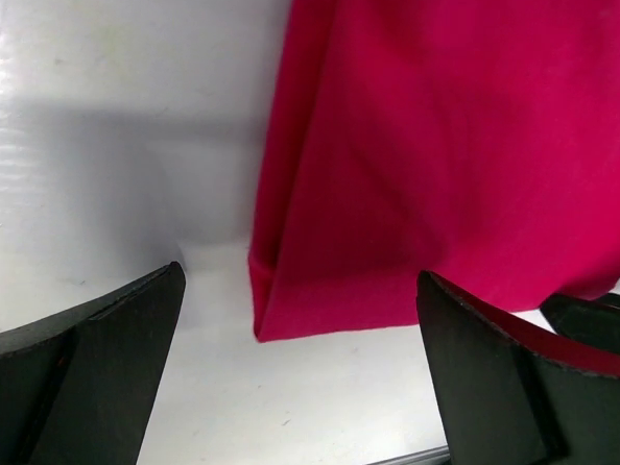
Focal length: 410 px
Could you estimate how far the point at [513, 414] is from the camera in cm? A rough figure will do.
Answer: around 8 cm
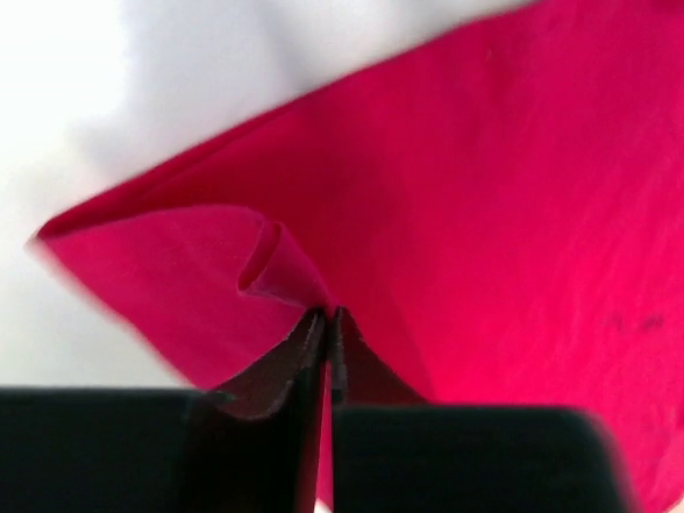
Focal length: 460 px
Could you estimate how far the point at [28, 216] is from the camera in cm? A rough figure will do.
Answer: around 17 cm
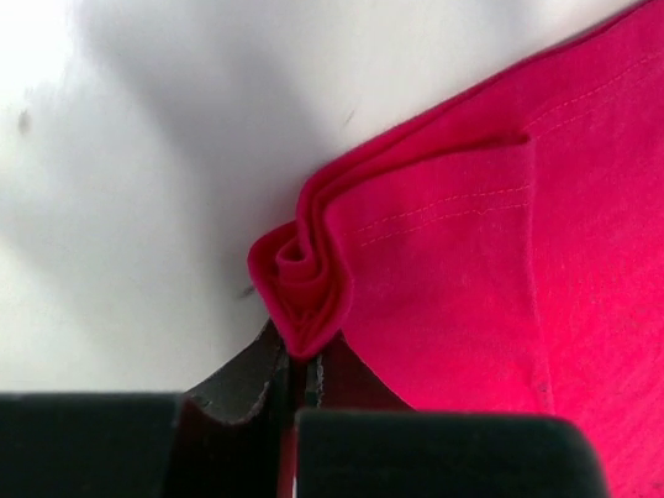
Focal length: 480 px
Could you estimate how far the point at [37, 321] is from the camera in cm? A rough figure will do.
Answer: around 13 cm
